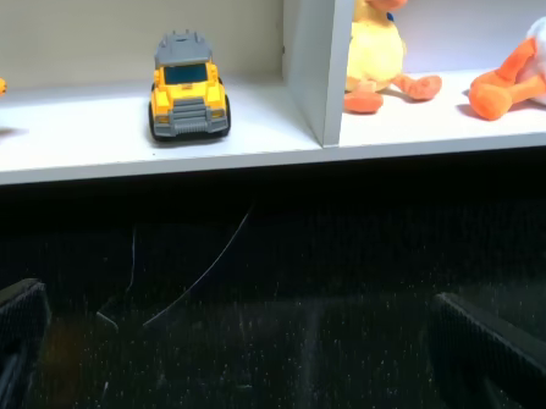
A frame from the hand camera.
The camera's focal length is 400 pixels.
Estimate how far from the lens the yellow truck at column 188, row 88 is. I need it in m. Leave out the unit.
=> 0.307
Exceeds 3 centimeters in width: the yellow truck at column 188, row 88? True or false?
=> True
